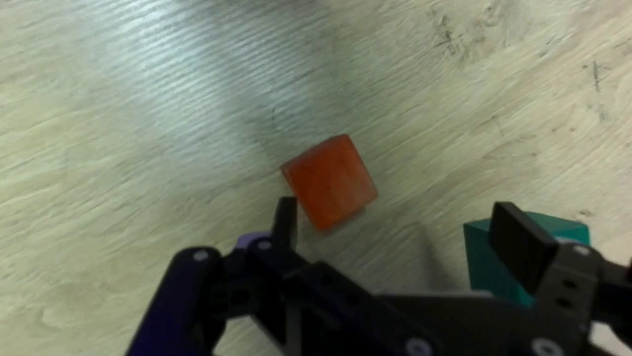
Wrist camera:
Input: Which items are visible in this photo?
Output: Orange-red cube, green block, black gripper, purple object, wood-grain surface
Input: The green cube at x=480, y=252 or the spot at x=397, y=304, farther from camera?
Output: The green cube at x=480, y=252
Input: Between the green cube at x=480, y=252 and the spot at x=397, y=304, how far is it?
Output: 6.5 in
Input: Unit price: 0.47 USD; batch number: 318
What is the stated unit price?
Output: 0.47 USD
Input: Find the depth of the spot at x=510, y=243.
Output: 5.6 in
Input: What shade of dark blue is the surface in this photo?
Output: The surface is not dark blue; it is a pale, wood-grain beige.
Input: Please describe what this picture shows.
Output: The picture shows a black gripper above a light wood-grain surface, with an orange-red cube near the centre and a green block partly hidden at the lower right.
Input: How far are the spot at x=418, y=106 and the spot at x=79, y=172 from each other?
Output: 8.2 in
